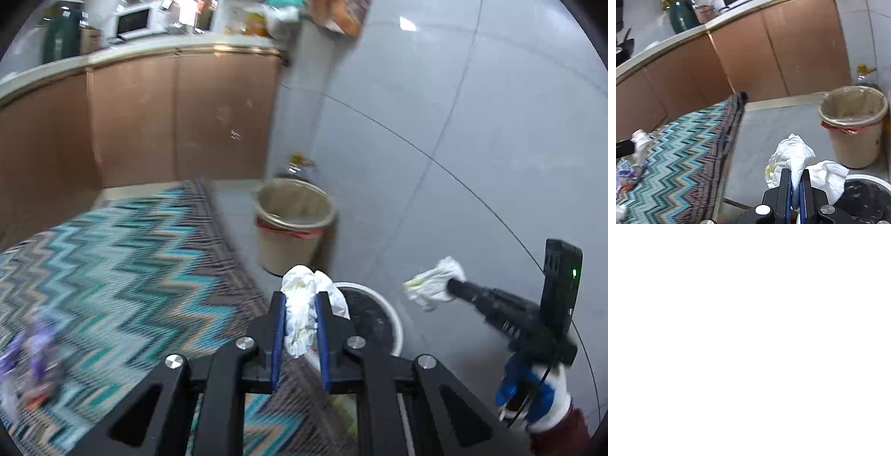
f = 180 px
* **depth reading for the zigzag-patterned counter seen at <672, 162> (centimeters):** 38.8
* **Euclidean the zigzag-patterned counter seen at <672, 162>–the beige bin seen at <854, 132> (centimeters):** 52.9
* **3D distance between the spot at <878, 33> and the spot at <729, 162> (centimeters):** 67.3
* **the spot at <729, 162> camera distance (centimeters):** 32.8
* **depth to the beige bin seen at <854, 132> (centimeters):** 50.6
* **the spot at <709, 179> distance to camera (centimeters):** 28.0
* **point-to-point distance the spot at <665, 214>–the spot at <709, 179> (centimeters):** 10.9
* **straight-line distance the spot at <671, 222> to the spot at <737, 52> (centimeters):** 118.2
